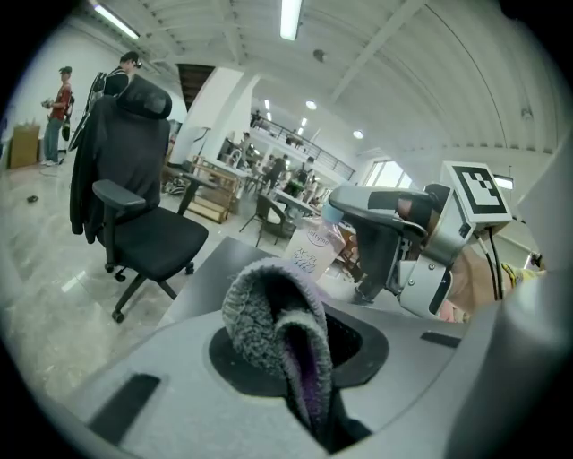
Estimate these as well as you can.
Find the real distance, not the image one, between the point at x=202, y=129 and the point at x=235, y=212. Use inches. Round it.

79in

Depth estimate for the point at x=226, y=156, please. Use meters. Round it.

2.53m

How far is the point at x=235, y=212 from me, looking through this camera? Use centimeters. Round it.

249cm

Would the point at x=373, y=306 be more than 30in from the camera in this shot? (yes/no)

no

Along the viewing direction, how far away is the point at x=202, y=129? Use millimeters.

2194mm

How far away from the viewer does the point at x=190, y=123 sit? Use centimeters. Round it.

193cm

